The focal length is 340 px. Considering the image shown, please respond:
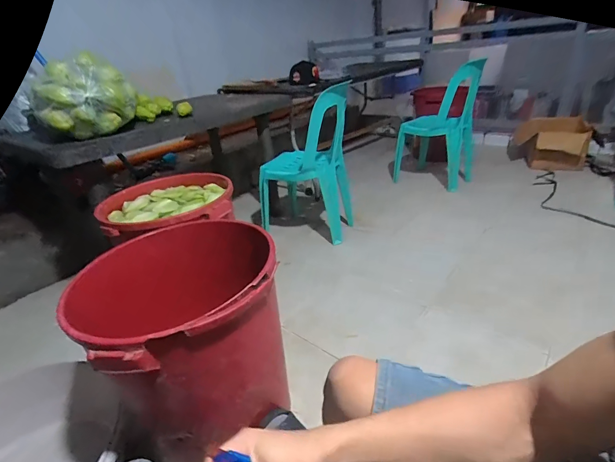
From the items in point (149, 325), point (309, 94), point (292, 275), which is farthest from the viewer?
point (309, 94)

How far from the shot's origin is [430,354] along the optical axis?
1245mm

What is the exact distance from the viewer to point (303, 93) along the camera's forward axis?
2168mm

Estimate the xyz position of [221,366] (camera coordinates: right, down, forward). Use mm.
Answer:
(-170, 265, 671)

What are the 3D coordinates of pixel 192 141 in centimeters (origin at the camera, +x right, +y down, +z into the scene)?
(-81.0, -62.6, 239.7)

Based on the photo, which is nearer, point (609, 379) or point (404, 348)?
point (609, 379)

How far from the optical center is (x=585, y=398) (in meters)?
0.310

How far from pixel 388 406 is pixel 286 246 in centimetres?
138.8

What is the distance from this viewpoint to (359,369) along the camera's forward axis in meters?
0.503

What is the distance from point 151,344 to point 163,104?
1.349 m

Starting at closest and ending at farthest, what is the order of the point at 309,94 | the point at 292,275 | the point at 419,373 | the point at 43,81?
the point at 419,373
the point at 43,81
the point at 292,275
the point at 309,94

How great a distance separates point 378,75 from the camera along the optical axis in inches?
99.10

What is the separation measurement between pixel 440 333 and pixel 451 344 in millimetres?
51

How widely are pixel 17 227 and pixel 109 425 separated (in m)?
1.232

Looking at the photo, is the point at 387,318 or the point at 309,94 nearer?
the point at 387,318

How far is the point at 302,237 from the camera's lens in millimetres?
1890

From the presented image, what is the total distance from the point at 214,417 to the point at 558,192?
7.551 feet

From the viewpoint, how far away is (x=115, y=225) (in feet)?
3.201

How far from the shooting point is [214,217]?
1.044m

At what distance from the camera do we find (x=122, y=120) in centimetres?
125.7

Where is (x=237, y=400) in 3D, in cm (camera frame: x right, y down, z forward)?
(-15.2, 36.8, 74.1)

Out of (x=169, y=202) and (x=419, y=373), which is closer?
(x=419, y=373)

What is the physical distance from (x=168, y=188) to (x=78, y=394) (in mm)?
731
